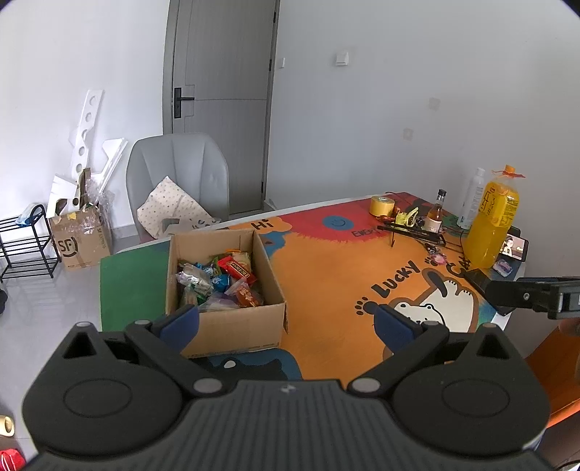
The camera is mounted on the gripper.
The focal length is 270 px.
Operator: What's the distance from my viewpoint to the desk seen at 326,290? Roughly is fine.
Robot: Roughly 52 centimetres.
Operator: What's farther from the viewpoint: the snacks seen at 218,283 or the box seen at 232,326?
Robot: The snacks.
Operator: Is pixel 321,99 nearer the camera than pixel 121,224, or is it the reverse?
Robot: Pixel 321,99.
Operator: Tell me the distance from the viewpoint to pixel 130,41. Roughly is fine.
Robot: Roughly 122 centimetres.
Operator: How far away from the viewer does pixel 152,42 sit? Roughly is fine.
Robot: Roughly 131 centimetres.
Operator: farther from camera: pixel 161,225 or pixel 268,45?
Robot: Pixel 268,45.
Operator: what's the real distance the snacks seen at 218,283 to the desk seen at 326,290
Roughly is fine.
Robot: Roughly 21 centimetres.
